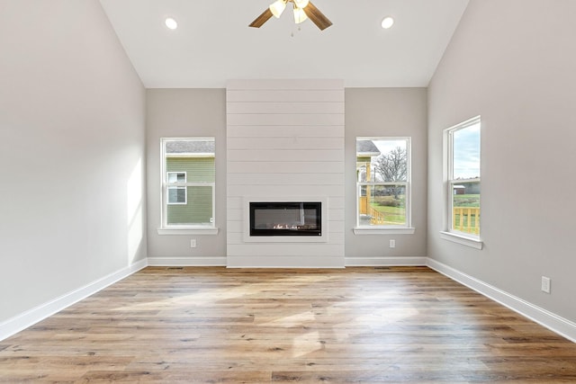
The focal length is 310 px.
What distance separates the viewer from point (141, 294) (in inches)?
139

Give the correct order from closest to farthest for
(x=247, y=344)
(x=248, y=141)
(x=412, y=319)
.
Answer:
(x=247, y=344) → (x=412, y=319) → (x=248, y=141)

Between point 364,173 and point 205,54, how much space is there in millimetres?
2938

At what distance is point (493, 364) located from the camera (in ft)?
6.77

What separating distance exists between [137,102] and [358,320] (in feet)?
13.7

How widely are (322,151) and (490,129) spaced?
2130 mm

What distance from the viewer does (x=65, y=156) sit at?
10.3 feet

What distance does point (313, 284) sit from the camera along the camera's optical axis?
12.7 feet

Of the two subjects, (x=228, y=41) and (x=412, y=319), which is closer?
(x=412, y=319)

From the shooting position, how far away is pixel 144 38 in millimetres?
4129

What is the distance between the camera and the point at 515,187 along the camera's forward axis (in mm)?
3002

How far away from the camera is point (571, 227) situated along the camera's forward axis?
2.41 metres

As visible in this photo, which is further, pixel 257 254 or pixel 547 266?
pixel 257 254

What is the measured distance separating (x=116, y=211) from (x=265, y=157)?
215cm

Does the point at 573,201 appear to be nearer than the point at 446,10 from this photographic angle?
Yes

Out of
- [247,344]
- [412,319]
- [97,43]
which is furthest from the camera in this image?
[97,43]

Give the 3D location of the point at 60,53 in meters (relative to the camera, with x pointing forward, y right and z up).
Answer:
(3.07, -2.23, 1.36)

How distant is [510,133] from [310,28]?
8.79 ft

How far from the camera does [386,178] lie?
4.95 meters

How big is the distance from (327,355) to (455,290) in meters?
2.18

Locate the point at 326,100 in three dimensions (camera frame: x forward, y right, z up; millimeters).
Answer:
(4695, 576, 1381)

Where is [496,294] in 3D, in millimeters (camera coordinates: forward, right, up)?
(3258, 2175, -1071)

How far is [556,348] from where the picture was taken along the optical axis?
7.44 feet
